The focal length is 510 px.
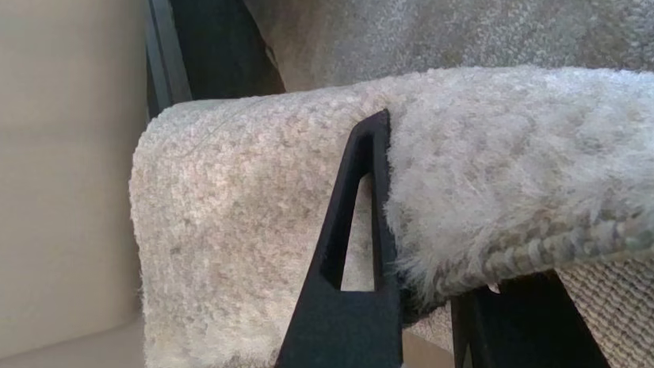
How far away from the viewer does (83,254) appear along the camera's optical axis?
431 millimetres

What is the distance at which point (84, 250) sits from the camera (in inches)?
16.65

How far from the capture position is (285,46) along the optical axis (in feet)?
1.187

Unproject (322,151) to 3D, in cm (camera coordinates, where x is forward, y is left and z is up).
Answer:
(15.0, 0.1, 0.9)

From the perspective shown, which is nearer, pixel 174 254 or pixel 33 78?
pixel 174 254

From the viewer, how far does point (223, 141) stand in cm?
17.3

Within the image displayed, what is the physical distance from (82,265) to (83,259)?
0.012 m

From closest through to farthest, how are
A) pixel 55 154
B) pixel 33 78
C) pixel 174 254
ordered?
pixel 174 254 < pixel 33 78 < pixel 55 154

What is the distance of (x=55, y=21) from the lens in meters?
0.240

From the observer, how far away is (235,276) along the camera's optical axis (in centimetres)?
17.6

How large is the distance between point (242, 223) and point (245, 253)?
10 mm

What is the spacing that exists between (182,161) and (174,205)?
0.65 inches

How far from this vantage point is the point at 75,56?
257 millimetres

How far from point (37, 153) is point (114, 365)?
48.4 cm

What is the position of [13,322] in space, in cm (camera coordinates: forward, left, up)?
(51.2, 29.0, -12.8)

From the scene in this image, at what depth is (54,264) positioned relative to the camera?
430 mm

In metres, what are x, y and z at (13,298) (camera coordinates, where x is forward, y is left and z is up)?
(0.465, 0.264, -0.096)

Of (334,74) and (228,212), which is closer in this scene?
(228,212)

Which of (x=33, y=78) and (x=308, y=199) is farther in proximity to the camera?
(x=33, y=78)

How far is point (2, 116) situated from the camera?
265 millimetres

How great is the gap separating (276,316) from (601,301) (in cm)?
10.5

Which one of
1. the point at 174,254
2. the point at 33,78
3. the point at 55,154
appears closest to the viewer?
the point at 174,254
